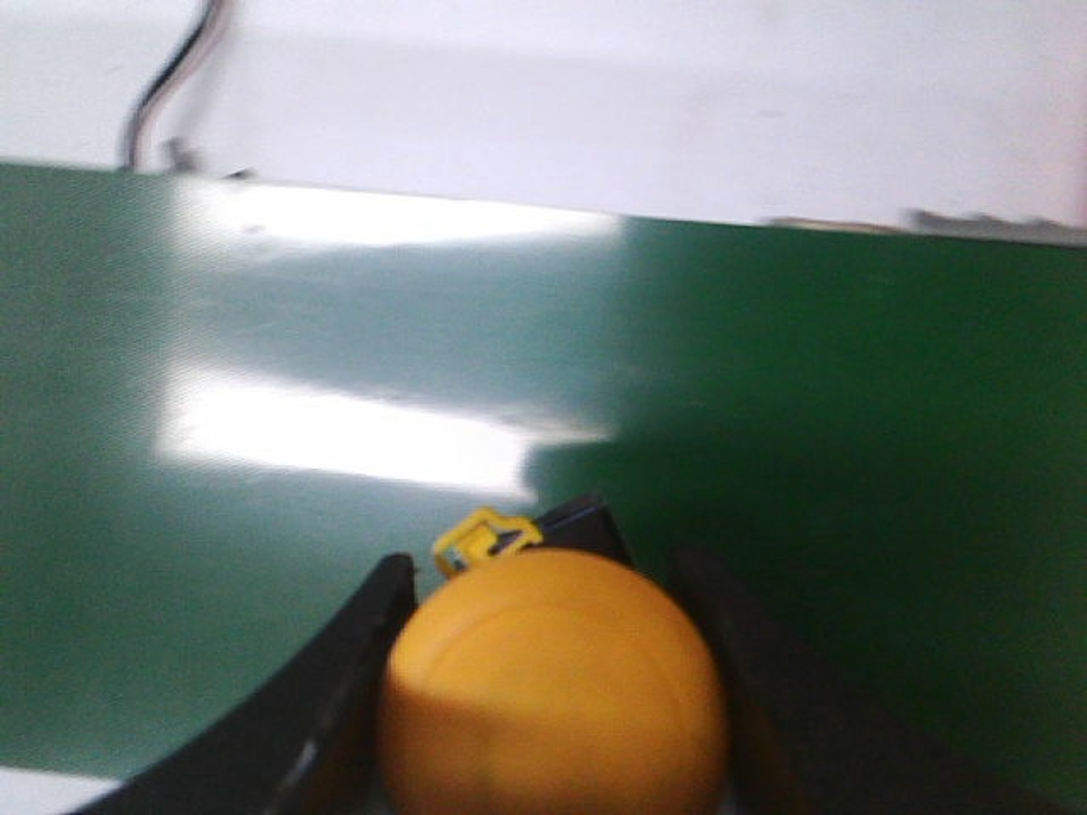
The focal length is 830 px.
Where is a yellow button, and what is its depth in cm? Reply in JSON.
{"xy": [552, 688], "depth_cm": 8.3}
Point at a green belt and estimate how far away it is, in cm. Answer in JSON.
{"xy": [850, 427], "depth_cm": 19.8}
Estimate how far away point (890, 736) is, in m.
0.07
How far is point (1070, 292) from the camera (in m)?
0.20
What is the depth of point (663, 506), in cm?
20.0
